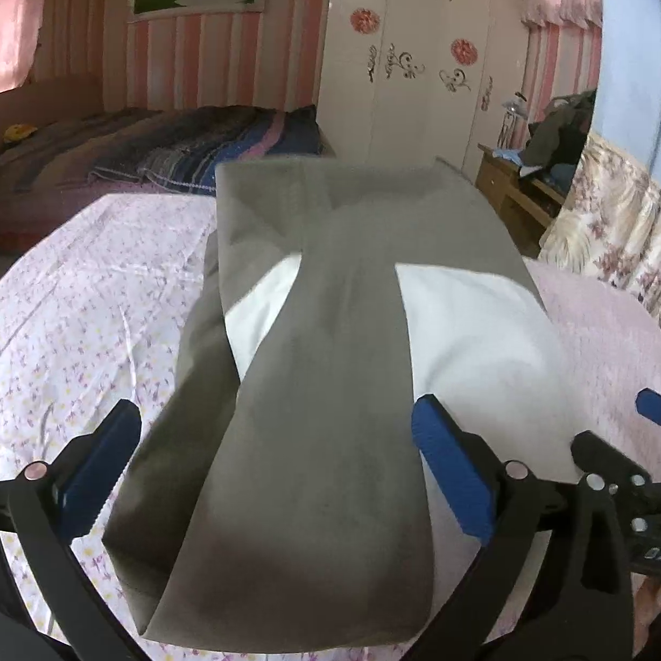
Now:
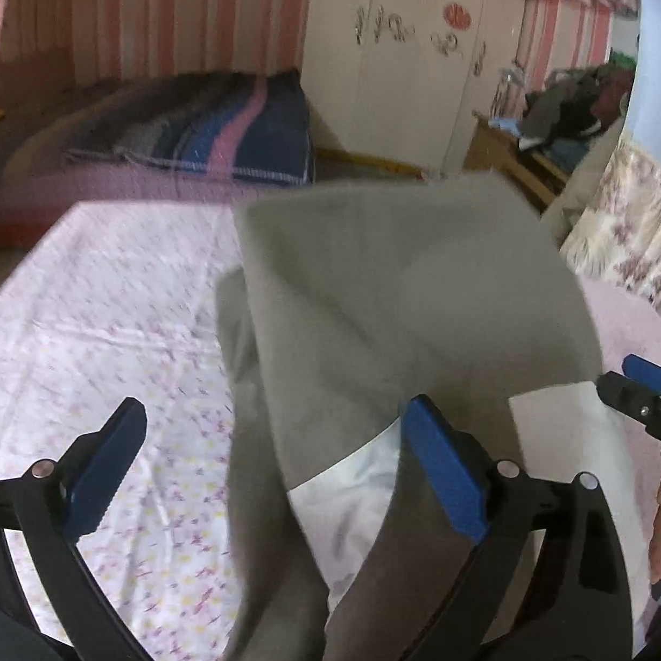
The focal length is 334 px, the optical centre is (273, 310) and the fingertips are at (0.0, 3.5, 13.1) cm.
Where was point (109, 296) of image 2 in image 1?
[124, 247]
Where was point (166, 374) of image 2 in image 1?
[159, 292]
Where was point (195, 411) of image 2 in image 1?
[175, 314]
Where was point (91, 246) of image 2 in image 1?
[114, 219]
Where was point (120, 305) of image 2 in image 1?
[132, 252]
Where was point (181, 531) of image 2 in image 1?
[144, 390]
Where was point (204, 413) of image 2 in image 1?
[183, 315]
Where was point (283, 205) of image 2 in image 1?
[249, 166]
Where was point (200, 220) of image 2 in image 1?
[203, 205]
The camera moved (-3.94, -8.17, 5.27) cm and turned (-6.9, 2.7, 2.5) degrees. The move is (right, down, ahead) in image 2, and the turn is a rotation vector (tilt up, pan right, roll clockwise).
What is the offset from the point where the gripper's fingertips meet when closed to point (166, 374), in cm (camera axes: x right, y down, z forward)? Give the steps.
Same point in image 1: (159, 292)
Lens distortion: small
With the camera's turn undone = (159, 292) rotated by (6.9, -2.7, -2.5) degrees = (138, 256)
Disparity in y = 256 - 374 = -118 px
Pixels from centre = 256 - 310 = -54 px
Depth = (focal length × move down - pixels from centre × move ahead) / disparity = (334 × (-8.17) - (-54) × 5.27) / (-118) = (-2728.78 - (-284.58)) / (-118) = -2444.2 / (-118) = 20.7 cm
Right of the camera ≈ -7.0 cm
Down from the camera ≈ 4.2 cm
From the fingertips = (right, down, depth) - fingertips = (-7.0, 4.2, 20.7) - (0.0, 3.5, 13.1) = (-7.0, 0.7, 7.6) cm
Between the fingers? no
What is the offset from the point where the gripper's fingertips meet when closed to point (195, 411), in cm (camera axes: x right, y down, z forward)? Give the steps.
Same point in image 1: (175, 314)
Lens distortion: small
With the camera's turn undone = (175, 314) rotated by (6.9, -2.7, -2.5) degrees = (156, 278)
Disparity in y = 278 - 411 = -133 px
Pixels from centre = 278 - 310 = -32 px
Depth = (focal length × move down - pixels from centre × move ahead) / disparity = (334 × (-8.17) - (-32) × 5.27) / (-133) = (-2728.78 - (-168.64)) / (-133) = -2560.14 / (-133) = 19.2 cm
Right of the camera ≈ -4.8 cm
Down from the camera ≈ 6.1 cm
From the fingertips = (right, down, depth) - fingertips = (-4.8, 6.1, 19.2) - (0.0, 3.5, 13.1) = (-4.8, 2.6, 6.1) cm
Between the fingers? no
